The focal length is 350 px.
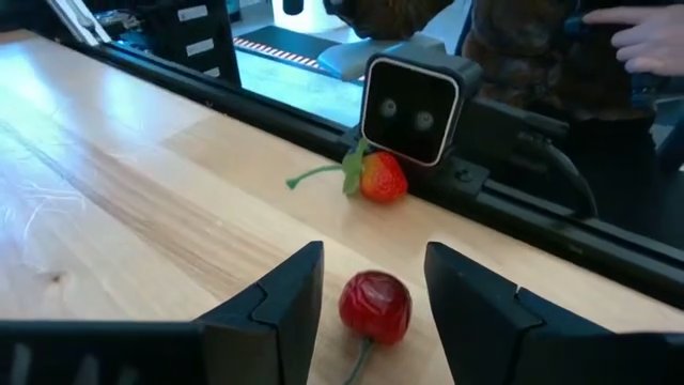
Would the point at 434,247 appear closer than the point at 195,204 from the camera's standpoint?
Yes

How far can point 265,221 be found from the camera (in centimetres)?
15.5

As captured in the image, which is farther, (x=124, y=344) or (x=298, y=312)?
(x=298, y=312)

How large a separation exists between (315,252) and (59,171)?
168mm

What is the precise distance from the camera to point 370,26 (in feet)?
1.97

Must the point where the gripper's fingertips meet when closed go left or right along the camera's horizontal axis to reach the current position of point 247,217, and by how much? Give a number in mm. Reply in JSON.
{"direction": "left", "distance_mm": 54}

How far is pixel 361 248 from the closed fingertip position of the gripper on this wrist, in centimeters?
3.5

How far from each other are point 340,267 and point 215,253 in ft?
0.17

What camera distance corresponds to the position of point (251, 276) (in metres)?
0.13

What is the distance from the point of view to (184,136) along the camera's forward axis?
0.21 meters

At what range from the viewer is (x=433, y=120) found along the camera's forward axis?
150mm

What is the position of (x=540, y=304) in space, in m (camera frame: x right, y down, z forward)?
(0.038, 0.021, 0.066)

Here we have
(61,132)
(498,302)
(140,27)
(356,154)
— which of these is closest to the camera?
(498,302)

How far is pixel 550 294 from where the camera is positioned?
0.13 m

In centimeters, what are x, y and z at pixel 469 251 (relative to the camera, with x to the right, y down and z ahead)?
(5.2, 2.3, 14.4)

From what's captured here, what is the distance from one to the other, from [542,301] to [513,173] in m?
0.11

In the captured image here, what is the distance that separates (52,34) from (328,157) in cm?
34.6

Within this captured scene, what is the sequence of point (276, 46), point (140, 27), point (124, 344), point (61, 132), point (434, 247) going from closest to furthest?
point (124, 344), point (434, 247), point (61, 132), point (140, 27), point (276, 46)

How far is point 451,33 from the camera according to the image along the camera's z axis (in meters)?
0.73

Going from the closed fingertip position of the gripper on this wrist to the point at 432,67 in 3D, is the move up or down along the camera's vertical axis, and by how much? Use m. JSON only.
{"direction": "up", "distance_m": 0.071}

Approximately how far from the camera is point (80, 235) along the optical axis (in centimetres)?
14.6

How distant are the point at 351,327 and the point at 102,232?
0.383 feet

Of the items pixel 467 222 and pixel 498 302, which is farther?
pixel 467 222

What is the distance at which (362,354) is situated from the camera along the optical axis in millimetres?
110

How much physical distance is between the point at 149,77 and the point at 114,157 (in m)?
0.12

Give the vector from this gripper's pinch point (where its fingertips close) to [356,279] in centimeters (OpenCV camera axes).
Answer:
(-0.6, 0.8, 0.1)

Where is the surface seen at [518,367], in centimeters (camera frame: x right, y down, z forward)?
(3.0, 2.9, 5.9)
